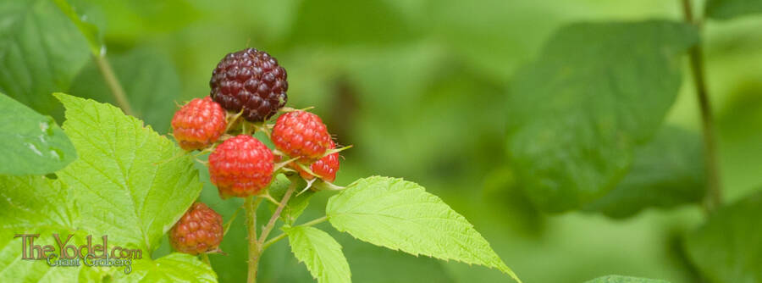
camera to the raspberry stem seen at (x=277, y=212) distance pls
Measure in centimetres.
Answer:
16.0
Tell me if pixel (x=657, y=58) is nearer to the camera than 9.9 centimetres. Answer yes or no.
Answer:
No
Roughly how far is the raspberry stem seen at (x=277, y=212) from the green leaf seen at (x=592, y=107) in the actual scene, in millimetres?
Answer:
101
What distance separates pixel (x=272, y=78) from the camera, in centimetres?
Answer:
16.3
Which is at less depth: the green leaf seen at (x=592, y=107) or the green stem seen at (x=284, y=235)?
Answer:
green stem
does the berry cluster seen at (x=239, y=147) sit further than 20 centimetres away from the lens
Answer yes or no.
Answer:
No
